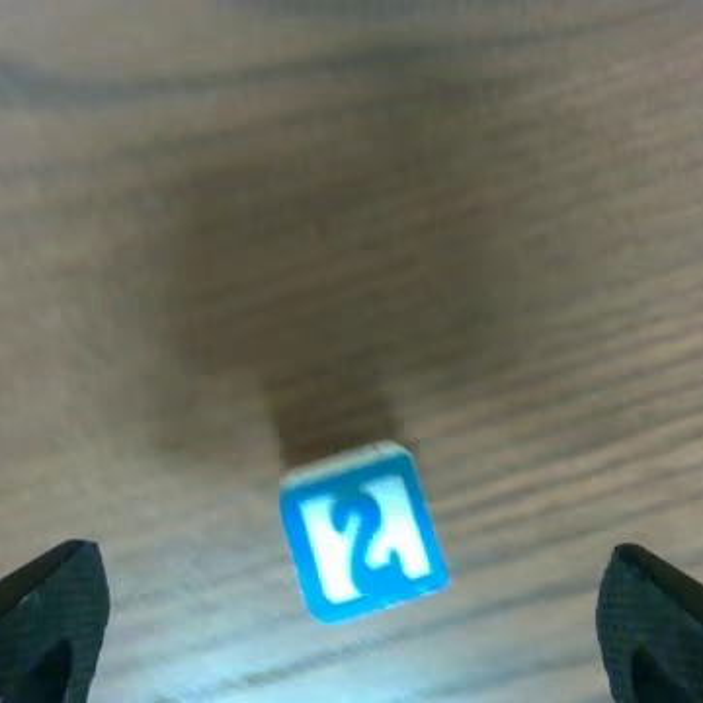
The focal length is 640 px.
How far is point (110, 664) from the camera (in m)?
0.157
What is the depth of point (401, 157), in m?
0.172
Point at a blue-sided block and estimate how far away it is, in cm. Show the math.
Location: (370, 559)
Endpoints: (292, 553), (426, 511)
Apparent size = sqrt((426 - 292)^2 + (553 - 511)^2) = 140 px
Physical size ≈ 2.9 cm
Depth = focal length * physical size / apparent size = 640 * 2.9 / 140 = 13.3 cm
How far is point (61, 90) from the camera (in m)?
0.170
